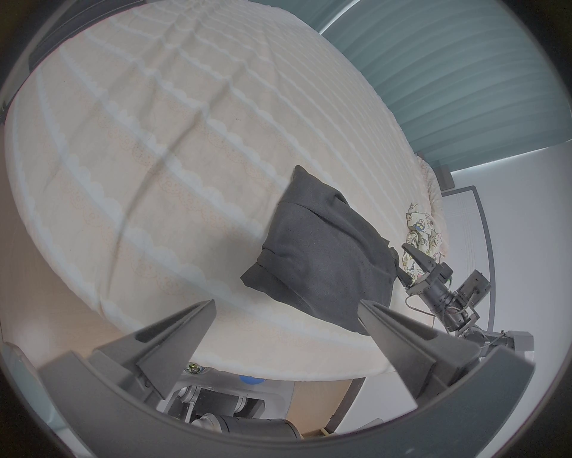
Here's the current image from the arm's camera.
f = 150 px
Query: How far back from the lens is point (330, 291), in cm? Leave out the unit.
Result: 18.6
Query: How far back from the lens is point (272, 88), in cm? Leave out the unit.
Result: 22.1
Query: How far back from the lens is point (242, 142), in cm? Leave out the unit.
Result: 18.0
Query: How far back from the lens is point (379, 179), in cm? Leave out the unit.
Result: 38.6
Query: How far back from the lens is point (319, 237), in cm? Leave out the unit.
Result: 18.8
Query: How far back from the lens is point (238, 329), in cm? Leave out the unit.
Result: 14.4
